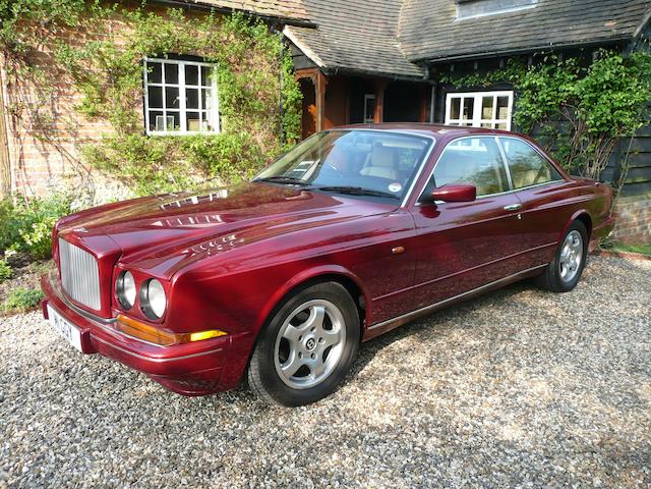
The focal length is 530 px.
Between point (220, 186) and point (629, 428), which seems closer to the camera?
point (629, 428)

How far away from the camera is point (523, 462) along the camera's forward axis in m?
2.65

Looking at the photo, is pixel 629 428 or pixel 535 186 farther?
pixel 535 186

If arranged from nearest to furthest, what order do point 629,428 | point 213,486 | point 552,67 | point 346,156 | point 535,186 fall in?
1. point 213,486
2. point 629,428
3. point 346,156
4. point 535,186
5. point 552,67

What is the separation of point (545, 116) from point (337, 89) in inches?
187

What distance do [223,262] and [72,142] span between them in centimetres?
673

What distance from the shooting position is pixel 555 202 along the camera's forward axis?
4.90 m

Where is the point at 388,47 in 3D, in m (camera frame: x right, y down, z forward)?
(1.44, -4.52, 12.23)

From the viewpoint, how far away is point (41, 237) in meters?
5.79

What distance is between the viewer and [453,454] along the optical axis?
270 cm

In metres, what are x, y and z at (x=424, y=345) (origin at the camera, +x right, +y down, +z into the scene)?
(0.74, 0.75, 3.96)

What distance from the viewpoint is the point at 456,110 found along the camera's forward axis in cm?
1183

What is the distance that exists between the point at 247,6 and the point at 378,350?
7.87 metres

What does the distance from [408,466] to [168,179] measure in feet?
24.3

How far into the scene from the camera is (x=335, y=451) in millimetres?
2699

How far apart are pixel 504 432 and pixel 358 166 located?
2042mm

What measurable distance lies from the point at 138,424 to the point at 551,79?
928cm

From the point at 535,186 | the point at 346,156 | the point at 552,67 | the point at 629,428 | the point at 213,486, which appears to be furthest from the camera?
the point at 552,67

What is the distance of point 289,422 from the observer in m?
2.95

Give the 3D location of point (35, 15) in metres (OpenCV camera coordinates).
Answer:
(-4.07, -3.20, 7.45)

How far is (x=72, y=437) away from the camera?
2.78m

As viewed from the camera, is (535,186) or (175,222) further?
(535,186)

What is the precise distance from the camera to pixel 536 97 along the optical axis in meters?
9.88
